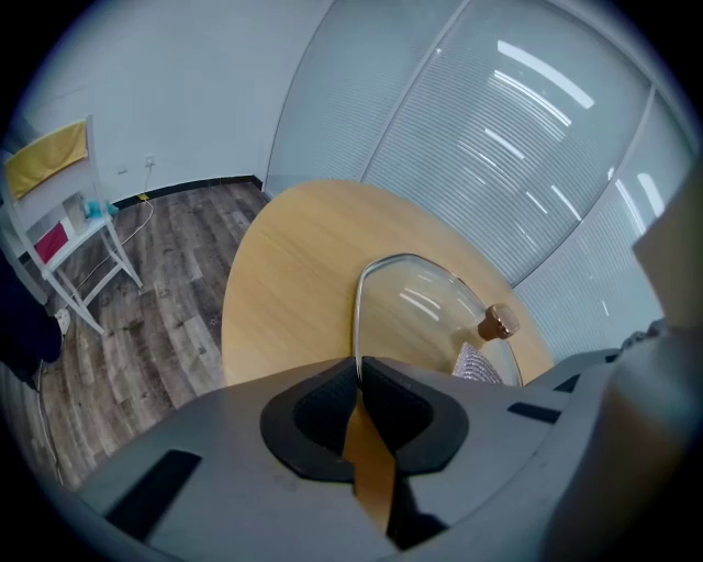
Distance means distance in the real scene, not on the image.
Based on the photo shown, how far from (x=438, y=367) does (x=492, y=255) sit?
83.3cm

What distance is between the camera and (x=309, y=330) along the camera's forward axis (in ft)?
0.388

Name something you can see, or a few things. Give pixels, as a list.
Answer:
- wall socket (151, 163)
- black skirting (209, 183)
- plain white wall (186, 89)

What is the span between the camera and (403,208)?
20.47 inches

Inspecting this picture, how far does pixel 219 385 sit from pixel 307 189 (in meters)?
0.802

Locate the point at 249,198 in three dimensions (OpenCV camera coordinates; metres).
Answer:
(-1.015, -0.781, 1.361)

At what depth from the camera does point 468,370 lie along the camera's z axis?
0.101 meters

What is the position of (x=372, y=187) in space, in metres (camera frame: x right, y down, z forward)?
(0.065, -0.326, 0.545)

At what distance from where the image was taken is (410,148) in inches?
27.80

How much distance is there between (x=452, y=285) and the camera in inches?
10.33

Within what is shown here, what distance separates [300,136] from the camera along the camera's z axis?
103.0 cm

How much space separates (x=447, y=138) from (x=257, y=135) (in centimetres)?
158.6

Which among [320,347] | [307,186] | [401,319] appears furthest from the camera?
[307,186]

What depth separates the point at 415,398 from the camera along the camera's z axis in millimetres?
61

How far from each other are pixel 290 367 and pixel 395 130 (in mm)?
1073

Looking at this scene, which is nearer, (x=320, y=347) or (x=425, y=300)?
(x=320, y=347)

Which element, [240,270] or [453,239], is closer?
[240,270]

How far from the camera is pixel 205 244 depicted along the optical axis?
0.875 m
